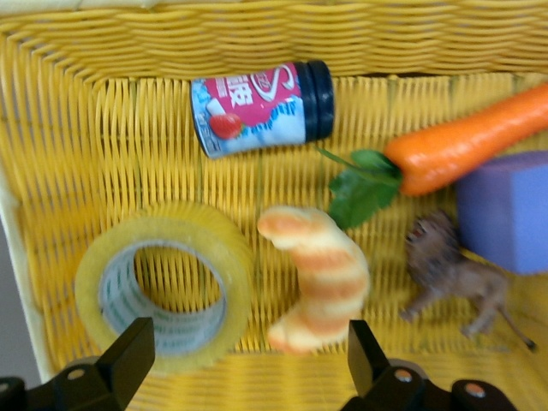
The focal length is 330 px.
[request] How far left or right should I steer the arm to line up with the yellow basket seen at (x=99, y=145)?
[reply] Probably 11.2 centimeters to the left.
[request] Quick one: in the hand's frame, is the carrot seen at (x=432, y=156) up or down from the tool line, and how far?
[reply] Go 8.6 centimeters up.
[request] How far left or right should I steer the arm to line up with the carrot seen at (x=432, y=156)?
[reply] Probably 10.4 centimeters to the right.
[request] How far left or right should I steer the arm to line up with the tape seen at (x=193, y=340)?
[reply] Probably 4.6 centimeters to the left.
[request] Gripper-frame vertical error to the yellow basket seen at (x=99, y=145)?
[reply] Move 9.4 centimeters up.
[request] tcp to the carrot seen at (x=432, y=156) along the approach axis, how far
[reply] That'd be 4.1 centimeters.
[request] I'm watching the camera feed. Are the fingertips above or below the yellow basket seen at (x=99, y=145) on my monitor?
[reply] In the image, the fingertips are below the yellow basket seen at (x=99, y=145).
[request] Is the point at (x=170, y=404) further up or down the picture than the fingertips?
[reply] The point at (x=170, y=404) is further down in the picture.
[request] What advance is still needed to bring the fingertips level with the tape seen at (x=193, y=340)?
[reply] Still 5.9 centimeters.
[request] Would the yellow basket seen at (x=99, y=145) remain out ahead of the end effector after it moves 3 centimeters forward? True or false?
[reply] True
